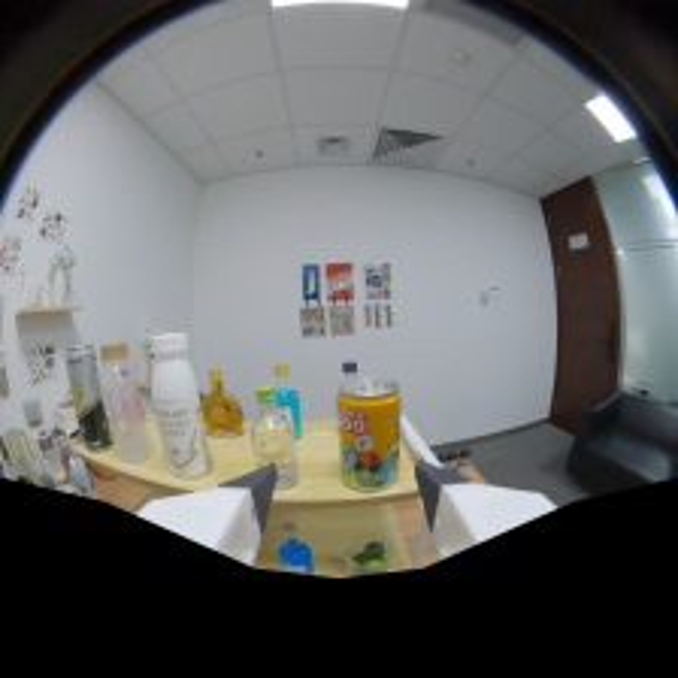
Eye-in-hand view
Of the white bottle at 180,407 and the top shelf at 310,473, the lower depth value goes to the white bottle.
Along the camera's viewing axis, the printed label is 202 mm out.
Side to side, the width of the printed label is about 46 mm.
